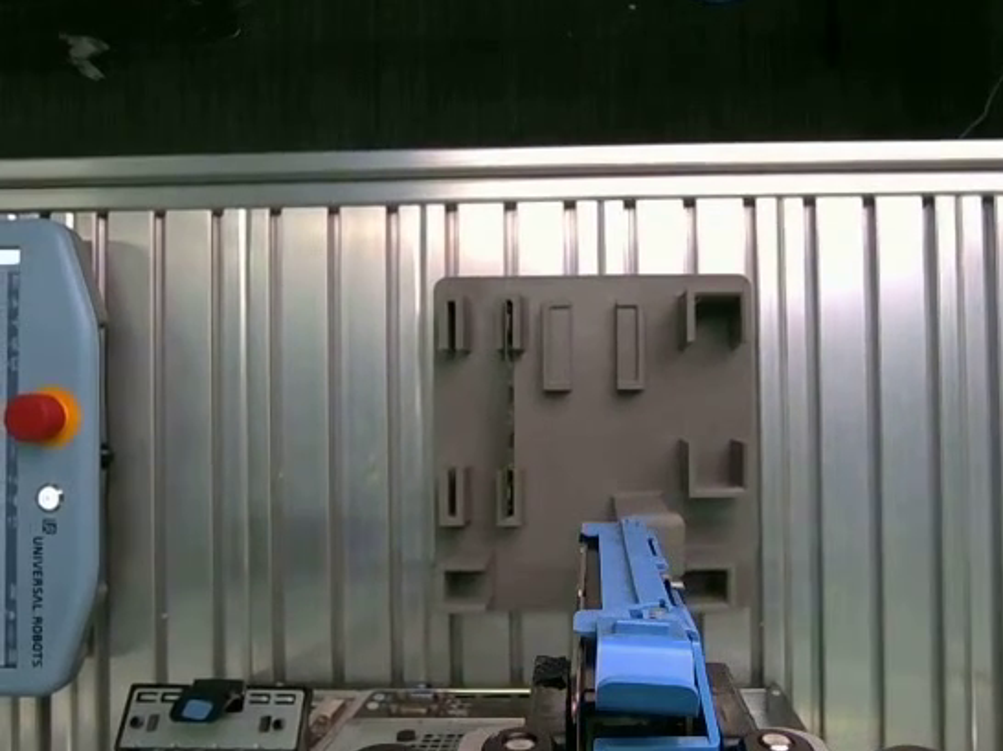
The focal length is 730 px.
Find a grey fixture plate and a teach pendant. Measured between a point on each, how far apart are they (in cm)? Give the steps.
Grey fixture plate: at (588, 434), depth ≈ 46.9 cm
Teach pendant: at (37, 469), depth ≈ 44.0 cm
Gap in the image plane ≈ 33.8 cm
Depth gap = 46.9 - 44.0 = 2.9 cm
Distance = √(gap in the image plane² + depth gap²) = √(33.8² + 2.9²) = 33.9 cm
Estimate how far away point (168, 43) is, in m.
1.31
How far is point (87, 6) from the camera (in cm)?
125.8
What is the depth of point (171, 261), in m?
0.48
